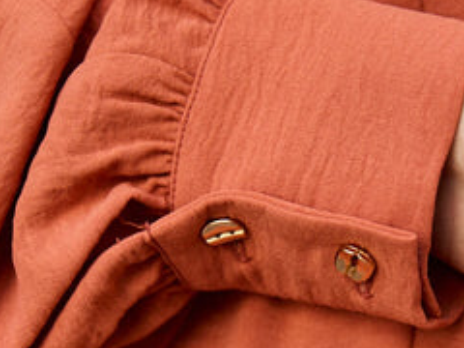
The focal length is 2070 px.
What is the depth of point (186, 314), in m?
0.597
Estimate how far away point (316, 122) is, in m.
0.543
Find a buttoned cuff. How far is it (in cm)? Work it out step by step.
Pixel: (319, 155)
Opposite edges: (292, 298), (354, 0)
Size in the image = √((354 − 292)² + (298 − 0)²) = 304 px
Actual size ≈ 8.0 cm
Depth = focal length × actual size ÷ size in the image = 2070 × 8.0 ÷ 304 = 54.5 cm
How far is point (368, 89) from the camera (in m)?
0.538
